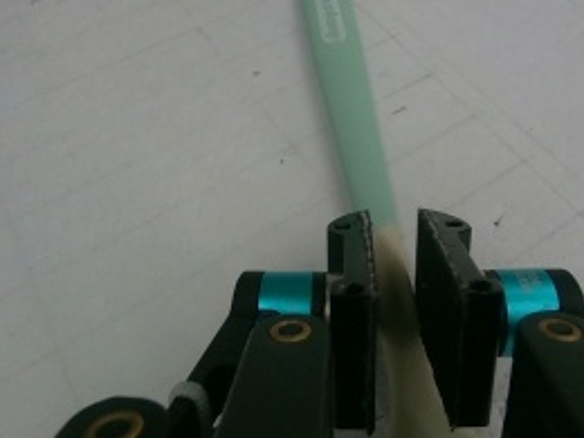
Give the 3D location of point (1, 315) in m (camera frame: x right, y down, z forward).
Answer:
(-0.065, 0.022, 0.116)

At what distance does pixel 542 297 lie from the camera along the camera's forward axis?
0.235 ft

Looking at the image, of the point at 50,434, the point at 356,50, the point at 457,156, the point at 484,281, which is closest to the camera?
the point at 484,281

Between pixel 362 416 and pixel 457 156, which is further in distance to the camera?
pixel 457 156

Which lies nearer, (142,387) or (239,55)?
(142,387)

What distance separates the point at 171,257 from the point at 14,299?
36mm

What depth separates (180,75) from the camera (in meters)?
0.152

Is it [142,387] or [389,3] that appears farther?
[389,3]

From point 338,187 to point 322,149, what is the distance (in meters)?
0.013

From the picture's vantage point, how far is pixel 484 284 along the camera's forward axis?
7.1cm

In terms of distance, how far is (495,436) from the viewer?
0.260 ft

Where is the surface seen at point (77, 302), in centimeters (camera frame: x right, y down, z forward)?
(-4.9, 1.9, 11.6)

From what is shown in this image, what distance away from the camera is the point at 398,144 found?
130 millimetres

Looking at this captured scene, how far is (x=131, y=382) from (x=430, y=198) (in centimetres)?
8.1

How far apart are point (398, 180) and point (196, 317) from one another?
0.060 meters

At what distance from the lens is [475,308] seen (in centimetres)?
6.9

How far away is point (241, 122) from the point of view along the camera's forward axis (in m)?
0.140

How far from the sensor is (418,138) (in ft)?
0.428

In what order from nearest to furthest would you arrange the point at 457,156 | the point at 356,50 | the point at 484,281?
the point at 484,281, the point at 457,156, the point at 356,50

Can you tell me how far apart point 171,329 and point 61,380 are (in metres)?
0.024

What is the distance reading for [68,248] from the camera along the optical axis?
124 millimetres

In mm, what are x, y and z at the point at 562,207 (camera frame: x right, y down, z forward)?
(68, -3, 115)

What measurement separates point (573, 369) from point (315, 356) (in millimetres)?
32
